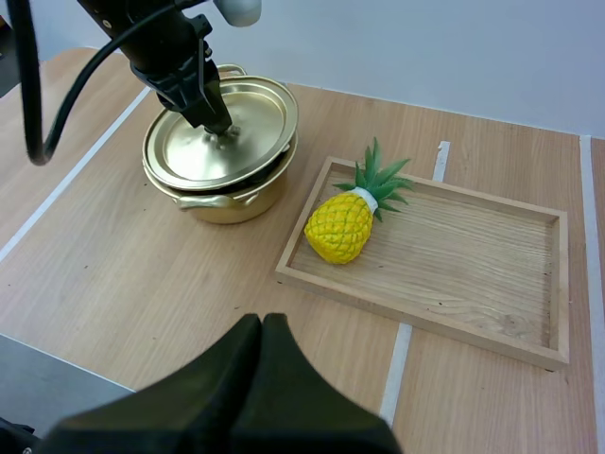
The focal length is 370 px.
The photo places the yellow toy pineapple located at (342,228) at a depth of 33.0cm.
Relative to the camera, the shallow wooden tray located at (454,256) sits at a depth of 37.0cm.
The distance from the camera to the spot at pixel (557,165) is 43.6cm.
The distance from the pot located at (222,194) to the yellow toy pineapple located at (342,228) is 11.6cm.
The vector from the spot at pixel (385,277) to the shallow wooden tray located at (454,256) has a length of 7.5cm.
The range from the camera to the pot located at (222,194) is 34.4cm.
